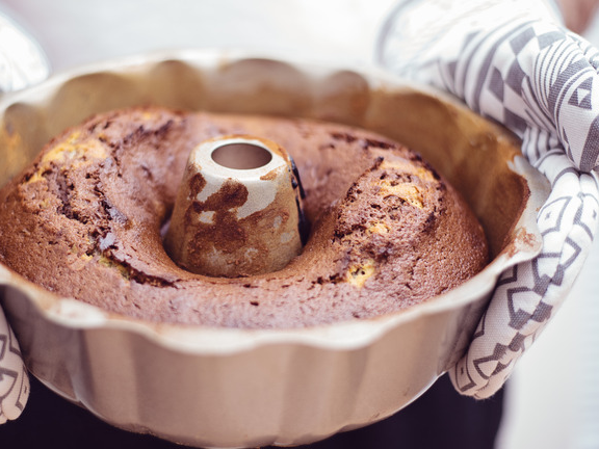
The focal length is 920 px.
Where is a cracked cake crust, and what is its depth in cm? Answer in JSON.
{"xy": [137, 190], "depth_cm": 43.8}
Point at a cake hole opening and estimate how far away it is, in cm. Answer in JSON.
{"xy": [241, 156], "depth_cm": 43.2}
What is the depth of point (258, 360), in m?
0.328
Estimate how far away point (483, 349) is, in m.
0.383
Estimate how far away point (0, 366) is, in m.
0.370
